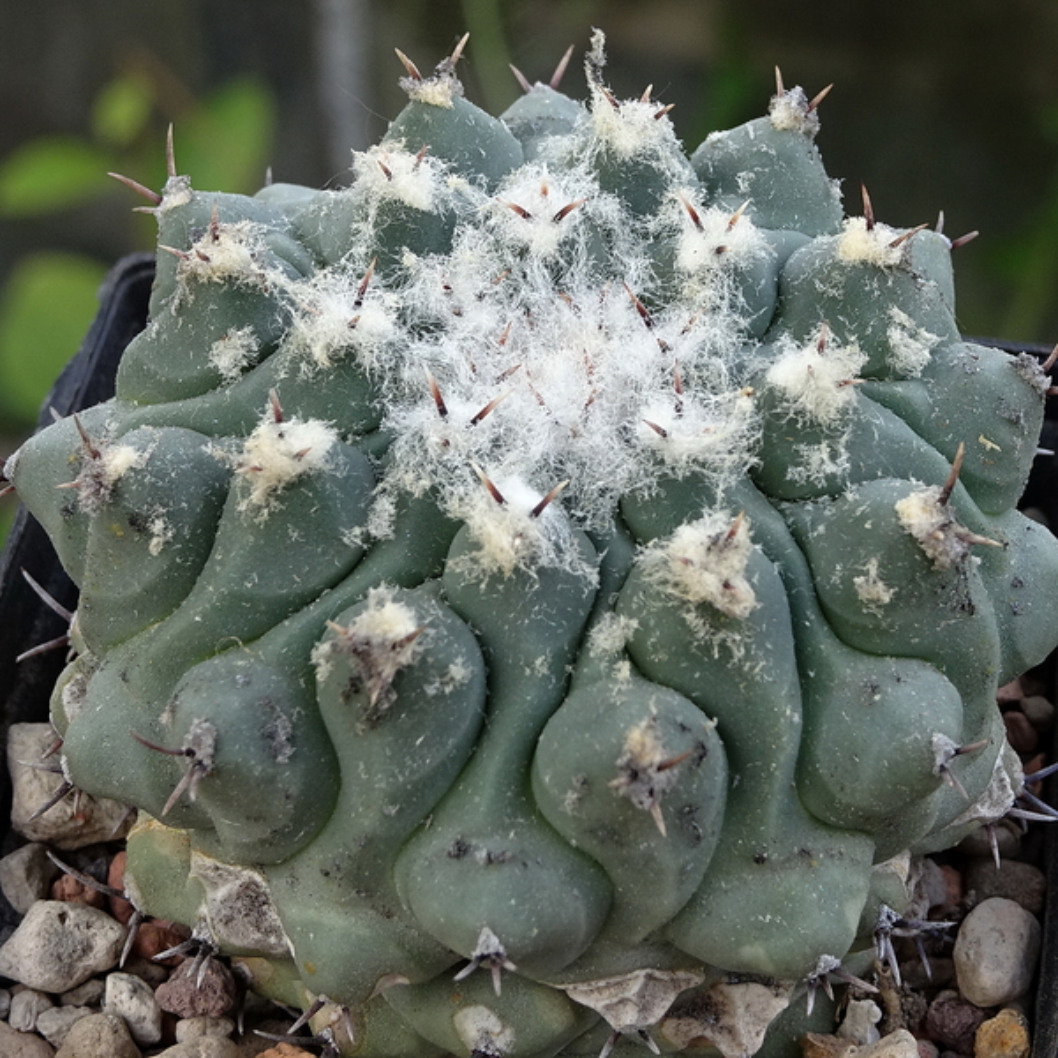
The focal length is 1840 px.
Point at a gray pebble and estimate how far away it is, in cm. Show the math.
Location: (41, 792)
Edges: (7, 736), (94, 841)
Span in the image = √((94 - 7)² + (841 - 736)²) = 136 px
True span ≈ 1.1 cm
Depth = focal length × true span / span in the image = 1840 × 1.1 / 136 = 14.9 cm
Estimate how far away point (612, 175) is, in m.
0.133
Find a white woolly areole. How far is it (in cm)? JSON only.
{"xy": [517, 529], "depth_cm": 11.5}
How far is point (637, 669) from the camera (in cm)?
11.6
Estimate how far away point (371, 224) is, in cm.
13.0
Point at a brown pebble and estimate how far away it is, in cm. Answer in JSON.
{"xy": [1009, 882], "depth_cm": 14.3}
